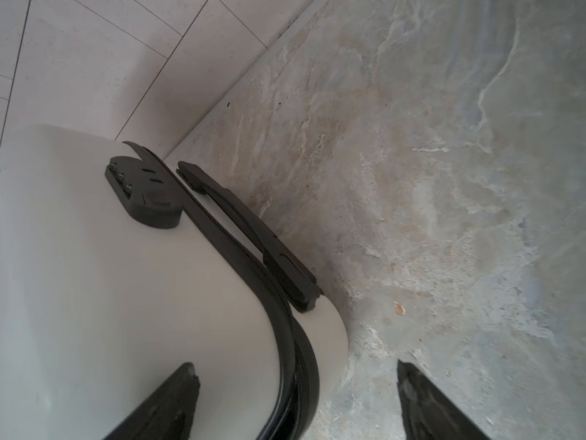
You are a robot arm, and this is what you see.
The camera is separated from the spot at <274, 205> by 12.0 inches.
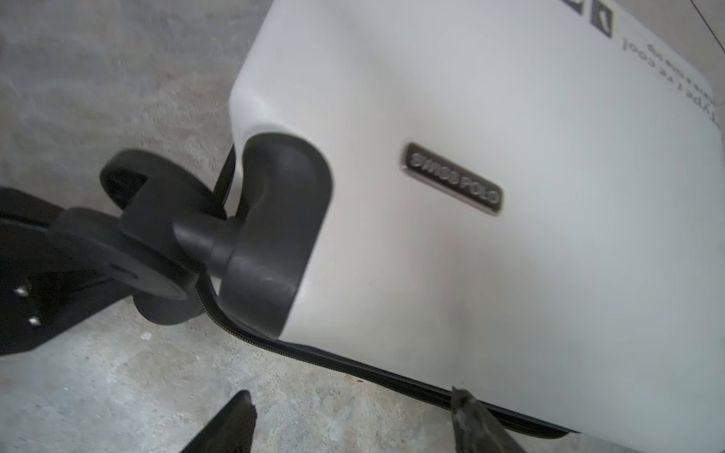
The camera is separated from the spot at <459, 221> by 5.4 inches.
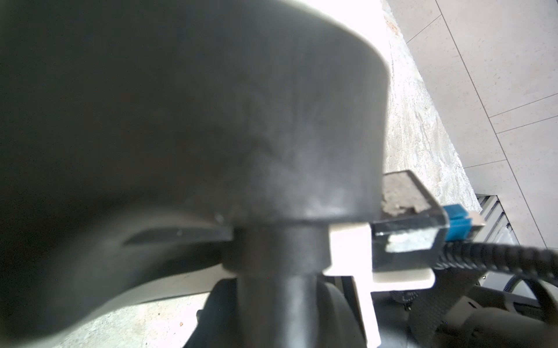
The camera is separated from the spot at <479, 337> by 4.3 inches.
